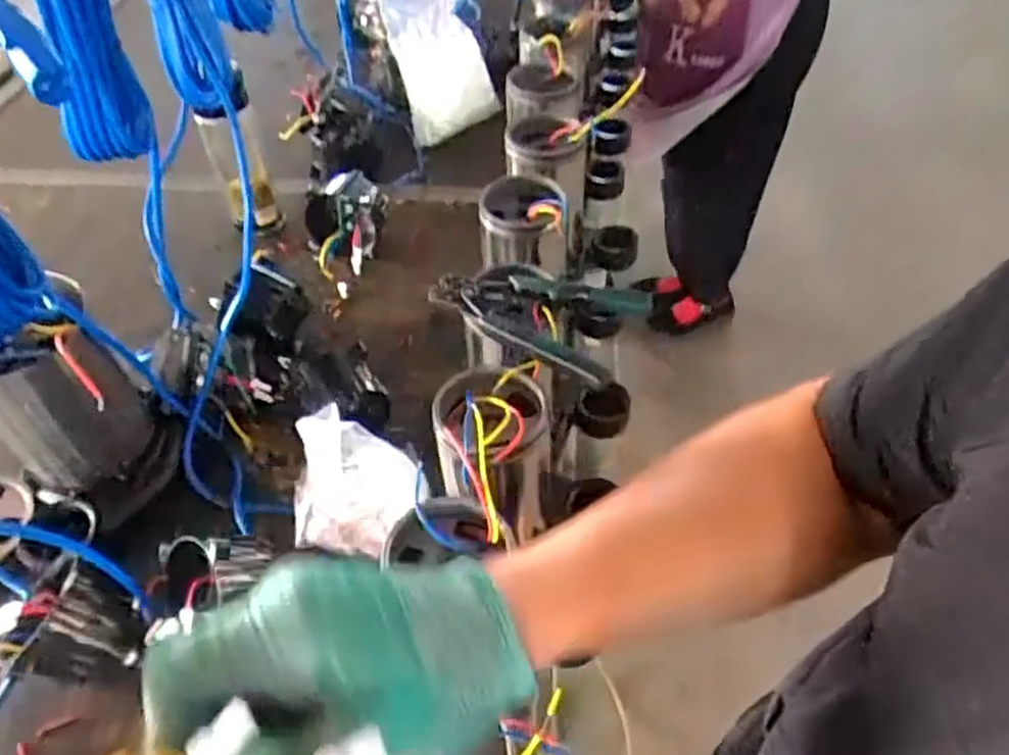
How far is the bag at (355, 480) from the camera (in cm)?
69.8
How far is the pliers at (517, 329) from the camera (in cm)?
65.8
